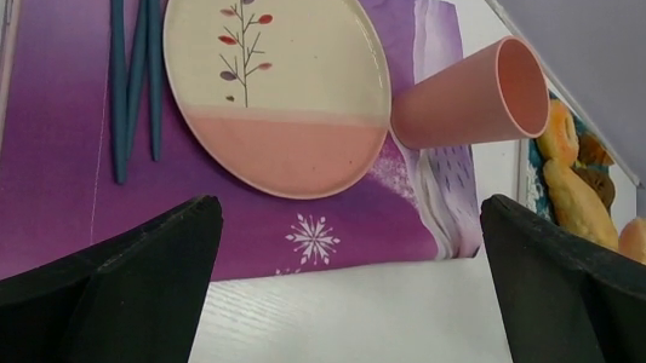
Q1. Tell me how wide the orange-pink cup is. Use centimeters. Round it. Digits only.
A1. 7

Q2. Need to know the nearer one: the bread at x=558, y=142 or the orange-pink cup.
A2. orange-pink cup

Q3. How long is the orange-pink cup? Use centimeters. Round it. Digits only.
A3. 14

